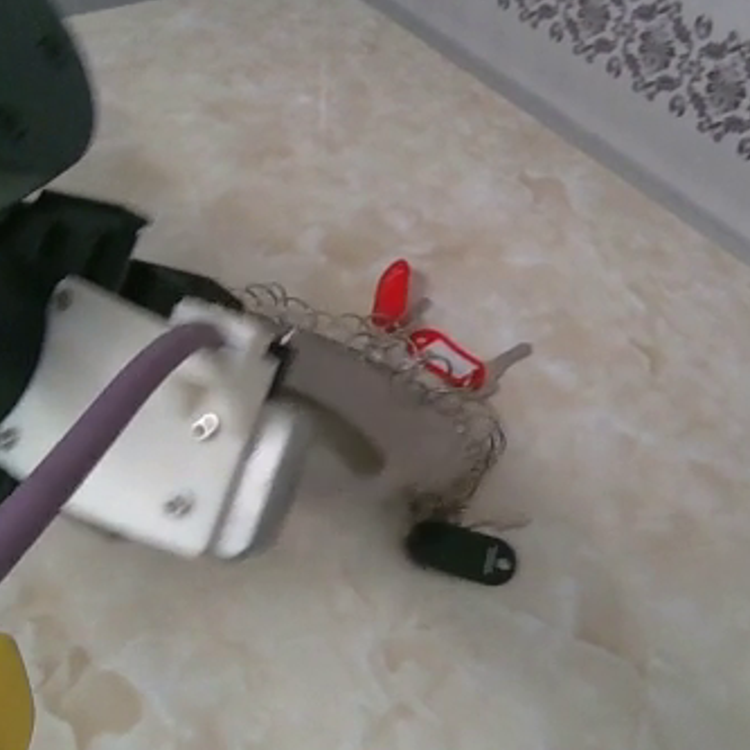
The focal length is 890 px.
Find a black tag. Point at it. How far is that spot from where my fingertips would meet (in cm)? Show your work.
Where the fingertips would meet: pixel (468, 677), depth ~ 9.3 cm
Black tag: pixel (449, 548), depth ~ 36.9 cm
Forward = object depth - fingertip depth = 36.9 - 9.3 = 27.6 cm
Right of the fingertips ~ -0.6 cm
Down from the fingertips ~ 5.0 cm
Straight-line distance = sqrt(forward**2 + right**2 + down**2) = sqrt(27.6**2 + (-0.6)**2 + 5.0**2) = 28.1 cm
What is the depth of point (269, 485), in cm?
21.9
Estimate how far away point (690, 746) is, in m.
0.329
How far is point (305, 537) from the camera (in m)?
0.375
